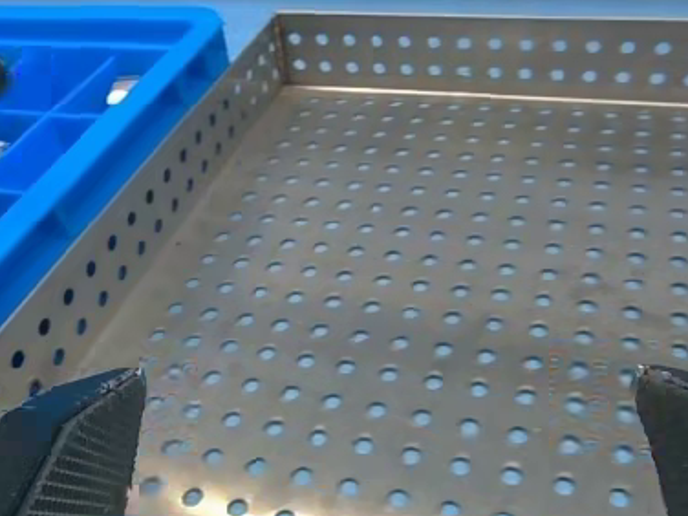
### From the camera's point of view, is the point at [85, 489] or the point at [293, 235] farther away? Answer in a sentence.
Of the point at [293, 235] and the point at [85, 489], the one farther from the camera is the point at [293, 235].

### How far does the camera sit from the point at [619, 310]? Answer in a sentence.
The point at [619, 310] sits 27.5 cm from the camera.

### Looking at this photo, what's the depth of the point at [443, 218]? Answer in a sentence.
The z-distance from the camera to the point at [443, 218] is 32.4 cm.

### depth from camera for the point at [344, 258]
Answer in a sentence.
In this image, the depth of the point at [344, 258] is roughly 30.9 cm.

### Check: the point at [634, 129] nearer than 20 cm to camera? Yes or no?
no

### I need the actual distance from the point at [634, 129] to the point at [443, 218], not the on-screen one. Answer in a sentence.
From the point at [634, 129] to the point at [443, 218] it is 11.8 cm.

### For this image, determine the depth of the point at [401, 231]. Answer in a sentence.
The point at [401, 231] lies at roughly 32.2 cm from the camera.

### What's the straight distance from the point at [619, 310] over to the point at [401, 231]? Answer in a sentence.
The real-world distance between the point at [619, 310] and the point at [401, 231] is approximately 9.5 cm.

